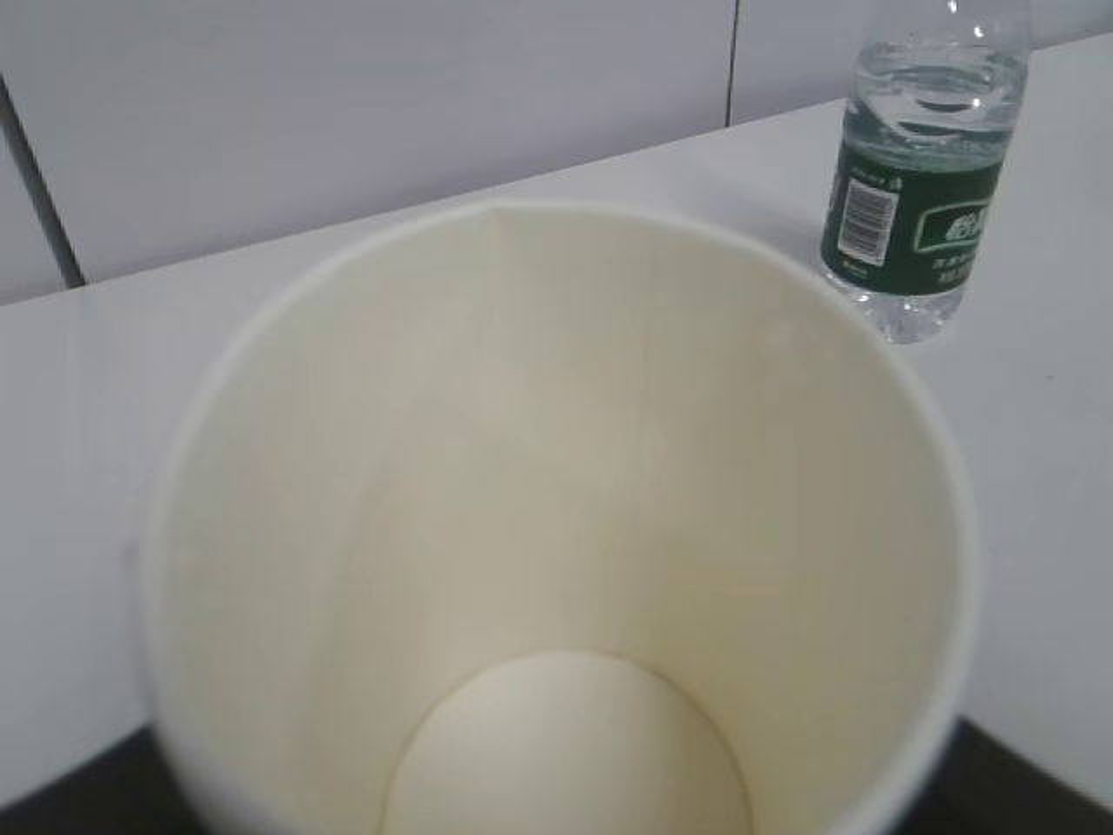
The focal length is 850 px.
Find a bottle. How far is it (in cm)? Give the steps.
Location: (933, 105)
Endpoints: (843, 142), (996, 180)
Size in the image = √((996 - 843)² + (180 - 142)²) = 158 px
Real size ≈ 5.5 cm
Depth = focal length × real size / size in the image = 850 × 5.5 / 158 = 29.6 cm
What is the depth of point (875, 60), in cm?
31.0
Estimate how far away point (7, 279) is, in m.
0.40
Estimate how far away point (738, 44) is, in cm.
52.5
